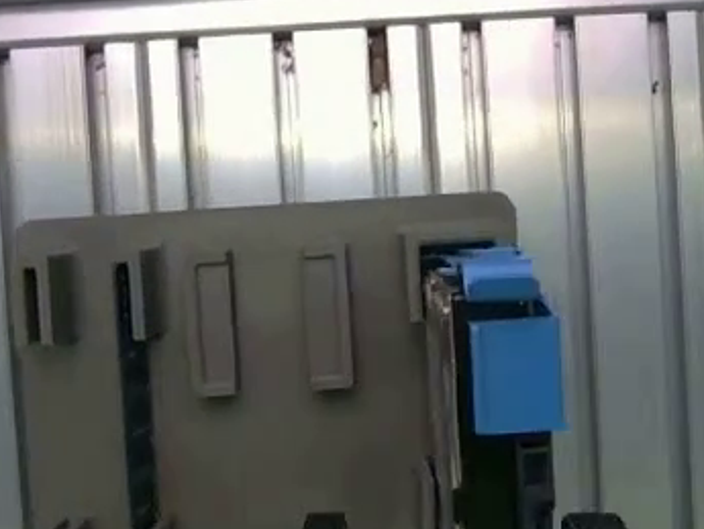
the spot at pixel (105, 54) distance to camera ... 34.4 cm
the spot at pixel (462, 413) camera distance ... 18.8 cm
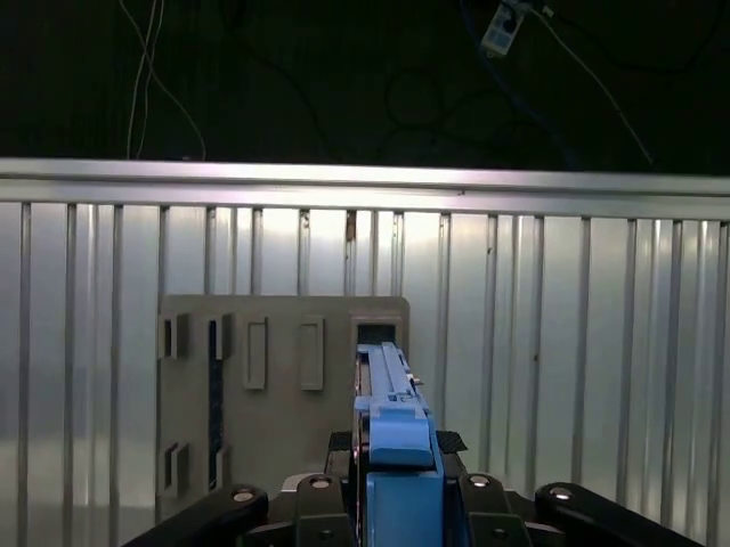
the spot at pixel (380, 310) distance to camera ... 37.3 cm
the spot at pixel (383, 144) camera distance ... 118.7 cm
